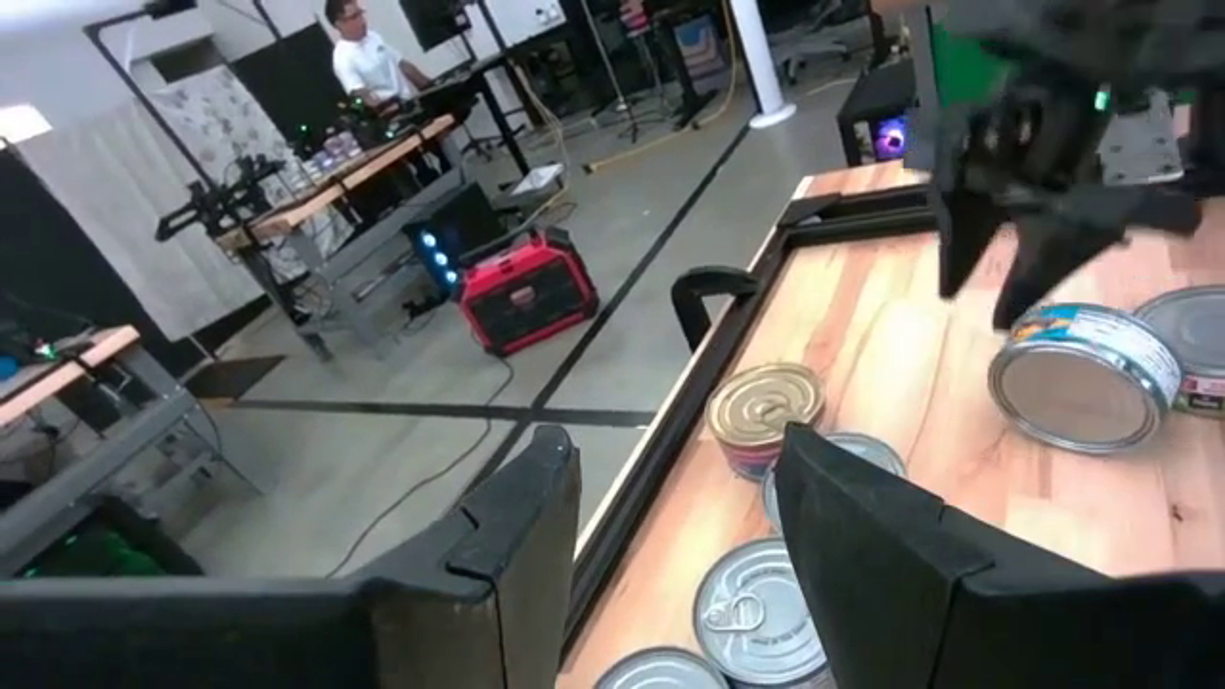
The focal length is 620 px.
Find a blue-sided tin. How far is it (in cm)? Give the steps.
Location: (1082, 374)
Edges: (1045, 442), (1126, 313)
Size in the image = √((1126 - 1045)² + (442 - 313)²) = 152 px
Actual size ≈ 8.6 cm
Depth = focal length · actual size / size in the image = 620 · 8.6 / 152 = 35.1 cm
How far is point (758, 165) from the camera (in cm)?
332.0
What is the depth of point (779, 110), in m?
3.769
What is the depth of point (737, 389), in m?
0.472
